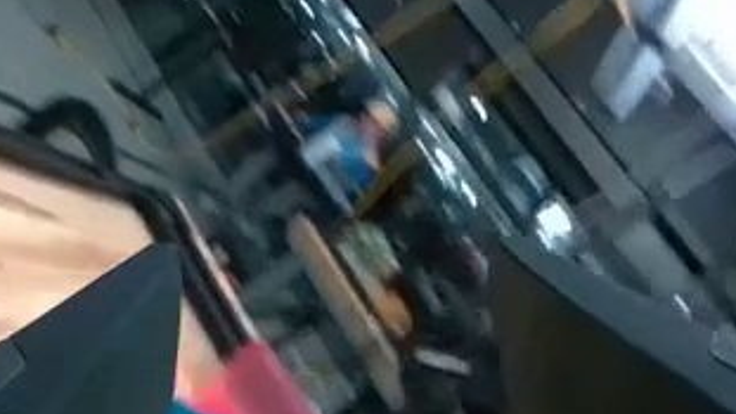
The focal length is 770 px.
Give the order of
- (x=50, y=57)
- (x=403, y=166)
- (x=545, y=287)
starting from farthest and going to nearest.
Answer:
(x=403, y=166) → (x=50, y=57) → (x=545, y=287)

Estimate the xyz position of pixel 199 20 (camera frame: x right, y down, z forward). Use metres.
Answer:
(-1.077, -1.193, 4.724)

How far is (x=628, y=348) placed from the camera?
7.6 centimetres

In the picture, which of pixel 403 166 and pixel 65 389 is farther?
pixel 403 166

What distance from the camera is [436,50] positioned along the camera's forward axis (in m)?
4.536

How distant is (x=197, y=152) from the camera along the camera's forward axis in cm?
475.7

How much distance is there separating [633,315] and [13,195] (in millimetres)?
550

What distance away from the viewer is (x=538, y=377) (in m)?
0.094

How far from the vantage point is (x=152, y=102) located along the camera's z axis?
4780 mm

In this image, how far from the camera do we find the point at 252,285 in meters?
2.613

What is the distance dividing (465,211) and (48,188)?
3948mm

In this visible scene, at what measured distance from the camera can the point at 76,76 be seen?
3986 millimetres

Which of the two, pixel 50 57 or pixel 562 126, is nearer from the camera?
pixel 50 57

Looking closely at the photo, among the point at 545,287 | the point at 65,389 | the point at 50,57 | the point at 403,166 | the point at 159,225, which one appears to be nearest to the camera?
the point at 65,389

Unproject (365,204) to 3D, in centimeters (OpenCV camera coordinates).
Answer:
(-3.0, -1.9, 412.7)

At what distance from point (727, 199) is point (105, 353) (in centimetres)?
481.4

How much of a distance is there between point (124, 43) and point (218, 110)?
0.839 m

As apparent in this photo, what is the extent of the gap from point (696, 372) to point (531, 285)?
0.085ft

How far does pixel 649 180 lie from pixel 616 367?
4.655 m

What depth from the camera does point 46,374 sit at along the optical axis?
0.065m

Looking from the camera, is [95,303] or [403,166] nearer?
[95,303]

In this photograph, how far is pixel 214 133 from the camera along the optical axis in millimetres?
4754

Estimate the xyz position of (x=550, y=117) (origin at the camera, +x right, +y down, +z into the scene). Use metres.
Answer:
(1.014, -0.522, 4.517)
